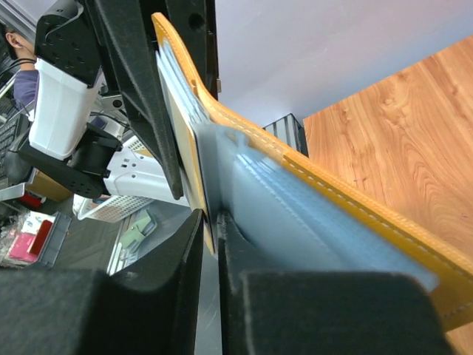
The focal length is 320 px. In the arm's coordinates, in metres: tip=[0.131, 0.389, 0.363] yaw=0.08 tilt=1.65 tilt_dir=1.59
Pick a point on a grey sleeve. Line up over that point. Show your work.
Grey sleeve: at (298, 214)
Where the gripper would land: below the image
Offset right in the image ≈ 0.050 m
Offset up in the image ≈ -0.040 m (measured in the arm's xy plane; from this camera angle, the point appears above the landing spot)
Image right, in the arm's axes = (cos(yaw), sin(yaw)) = (cos(0.08), sin(0.08)) = (0.997, 0.080)
Image up, in the arm's axes = (-sin(yaw), cos(yaw)) = (-0.080, 0.997)
Move = offset right × image right + offset up × image up = 0.050 × (0.997, 0.080) + (-0.040) × (-0.080, 0.997) = (0.053, -0.036) m
Goal = tip + move = (0.131, 0.389) + (0.053, -0.036) = (0.184, 0.353) m
Distance to move = √(0.053² + (-0.036)²) = 0.064 m
Lined up before the move (within 0.02 m)? 0.064 ≥ 0.02, so no
